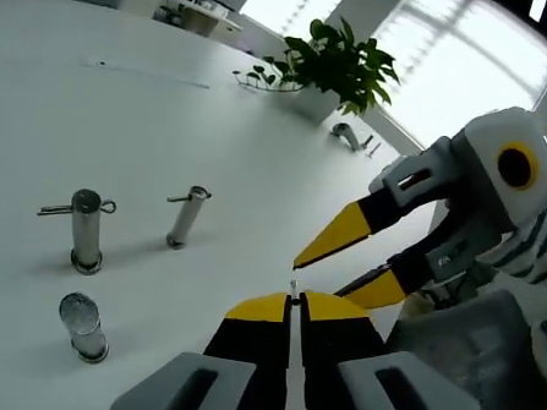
Pixel [240, 218] lies at roughly 293 mm from the camera.
The camera is separated from pixel [321, 59] by 703 mm.
Looking through the camera, pixel [334, 136] is about 859 mm away.
Measured from the camera, pixel [411, 322] is 287 mm away.
Between pixel [474, 63] and pixel [104, 345], the more distant from the lens is pixel [474, 63].
Along the camera's viewing axis, pixel [466, 229] is 128 mm out.
